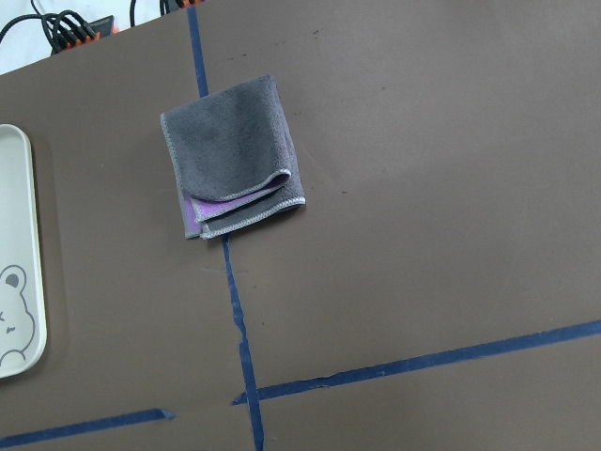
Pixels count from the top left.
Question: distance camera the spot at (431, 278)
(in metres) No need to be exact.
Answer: 0.36 metres

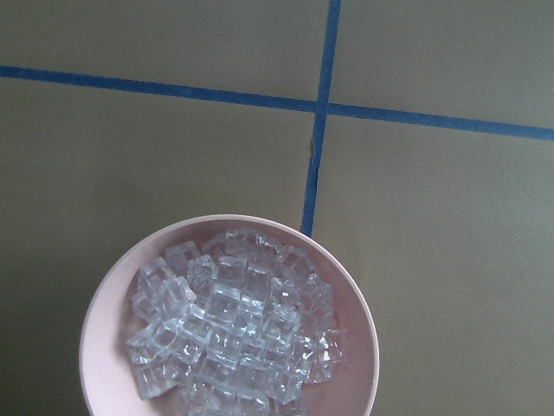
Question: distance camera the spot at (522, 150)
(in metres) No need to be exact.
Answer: 0.36 metres

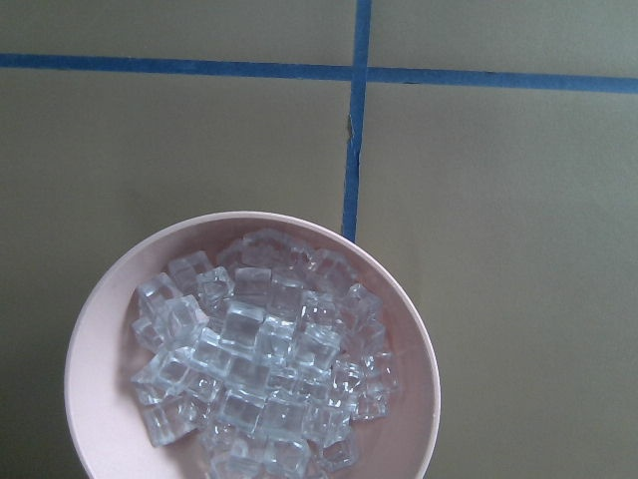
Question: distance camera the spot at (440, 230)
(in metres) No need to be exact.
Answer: 0.33 metres

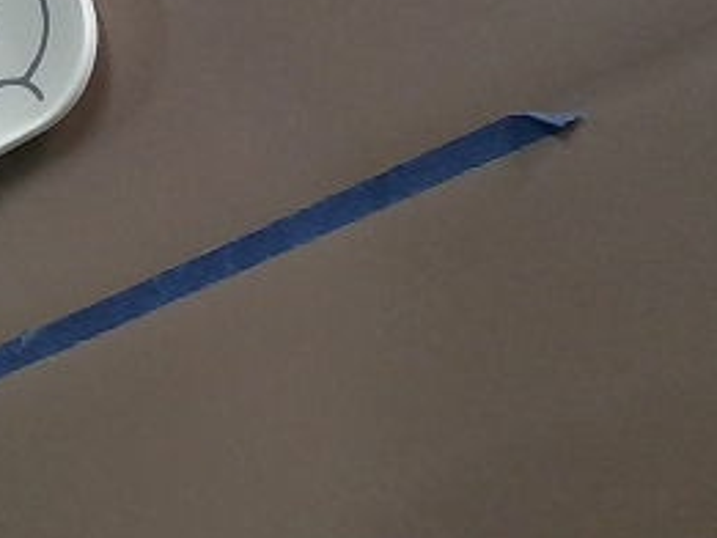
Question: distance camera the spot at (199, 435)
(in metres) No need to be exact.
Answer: 0.39 metres

